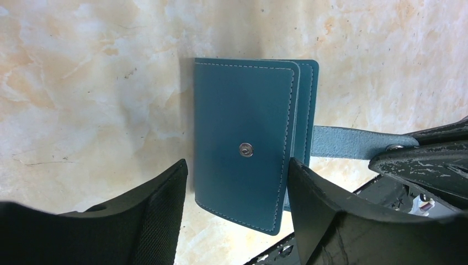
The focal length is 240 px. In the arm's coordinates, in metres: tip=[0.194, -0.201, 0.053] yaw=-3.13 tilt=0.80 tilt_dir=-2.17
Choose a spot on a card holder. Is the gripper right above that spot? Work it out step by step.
Card holder: at (255, 94)
Going straight down, the gripper lands at: (237, 163)
Offset right in the picture ~ 0.005 m
Offset up in the picture ~ 0.043 m
Picture right, in the arm's axes = (cos(yaw), sin(yaw)) = (cos(-3.13), sin(-3.13)) = (-1.000, -0.012)
Picture up, in the arm's axes = (-sin(yaw), cos(yaw)) = (0.012, -1.000)
Move = offset right * picture right + offset up * picture up = 0.005 * (-1.000, -0.012) + 0.043 * (0.012, -1.000) = (-0.004, -0.043) m
New position = tip + move = (0.194, -0.201) + (-0.004, -0.043) = (0.190, -0.244) m
Distance to move = sqrt((-0.004)**2 + (-0.043)**2) = 0.043 m
Lined up (within 0.02 m)? 0.043 >= 0.02, so no
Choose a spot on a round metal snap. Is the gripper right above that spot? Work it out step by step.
Round metal snap: at (246, 149)
Going straight down, the gripper lands at: (237, 163)
Offset right in the picture ~ 0.002 m
Offset up in the picture ~ 0.010 m
Picture right, in the arm's axes = (cos(yaw), sin(yaw)) = (cos(-3.13), sin(-3.13)) = (-1.000, -0.012)
Picture up, in the arm's axes = (-sin(yaw), cos(yaw)) = (0.012, -1.000)
Move = offset right * picture right + offset up * picture up = 0.002 * (-1.000, -0.012) + 0.010 * (0.012, -1.000) = (-0.002, -0.010) m
New position = tip + move = (0.194, -0.201) + (-0.002, -0.010) = (0.192, -0.211) m
Distance to move = sqrt((-0.002)**2 + (-0.010)**2) = 0.010 m
Lined up (within 0.02 m)? 0.010 < 0.02, so yes
